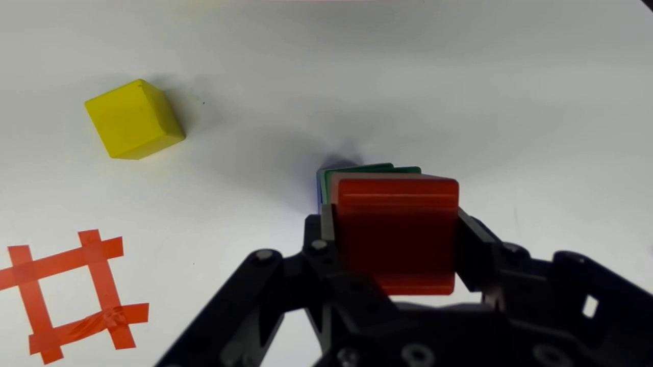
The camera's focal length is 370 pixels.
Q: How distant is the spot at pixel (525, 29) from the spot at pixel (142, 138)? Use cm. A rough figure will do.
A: approximately 36 centimeters
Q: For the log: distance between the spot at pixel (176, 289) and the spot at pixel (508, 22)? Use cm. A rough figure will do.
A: approximately 41 centimeters
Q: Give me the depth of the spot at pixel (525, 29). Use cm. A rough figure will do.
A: approximately 36 centimeters
